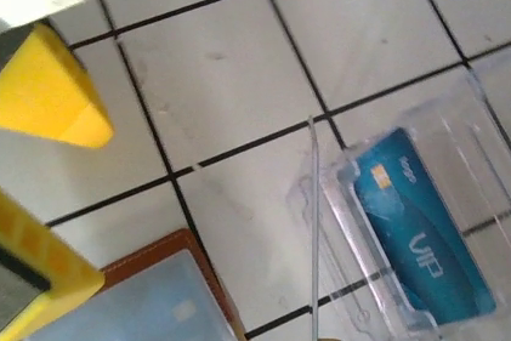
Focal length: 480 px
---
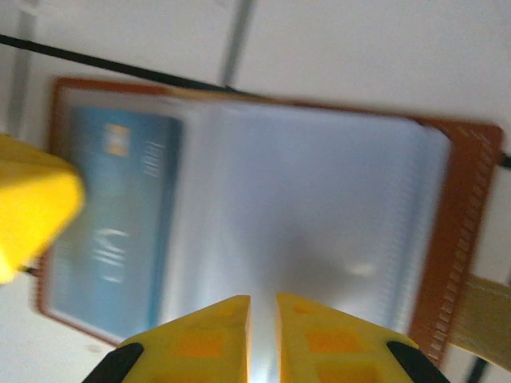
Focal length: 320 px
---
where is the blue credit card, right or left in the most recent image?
left
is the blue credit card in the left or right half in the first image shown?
right
